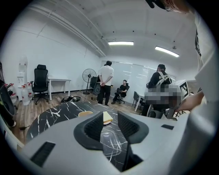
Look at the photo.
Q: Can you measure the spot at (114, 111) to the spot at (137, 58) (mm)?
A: ~3540 mm
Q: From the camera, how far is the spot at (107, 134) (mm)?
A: ~262 mm
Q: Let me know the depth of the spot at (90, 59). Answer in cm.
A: ~296.3 cm
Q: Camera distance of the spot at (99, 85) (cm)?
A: ~194.7 cm
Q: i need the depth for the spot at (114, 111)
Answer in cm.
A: ~54.1 cm
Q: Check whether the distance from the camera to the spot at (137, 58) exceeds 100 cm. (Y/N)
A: Y
